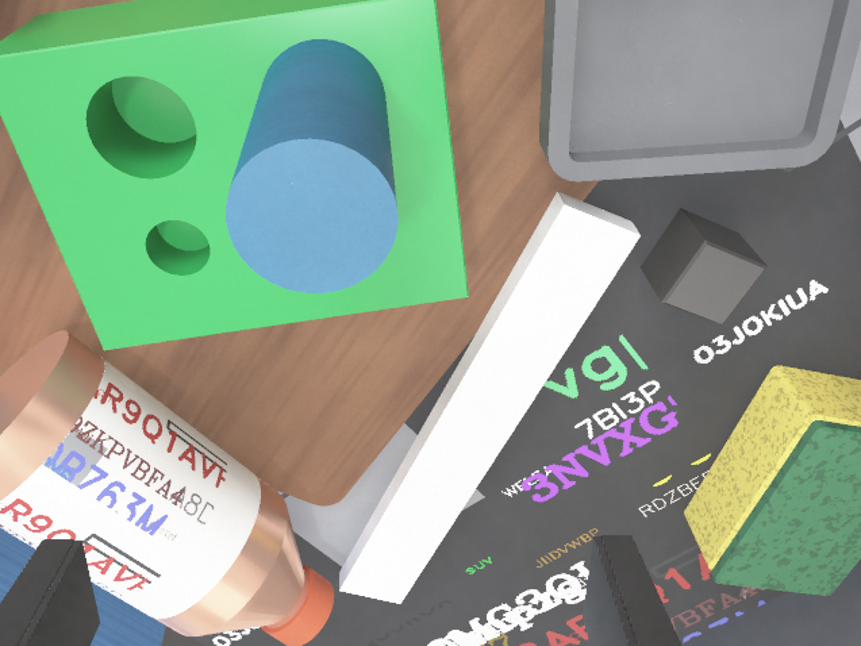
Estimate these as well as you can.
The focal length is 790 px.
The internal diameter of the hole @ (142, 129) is 2.7 cm.
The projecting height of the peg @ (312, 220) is 6.6 cm.
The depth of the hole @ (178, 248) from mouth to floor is 1.4 cm.
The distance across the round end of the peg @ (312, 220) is 3.1 cm.
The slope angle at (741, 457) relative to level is 90 deg.
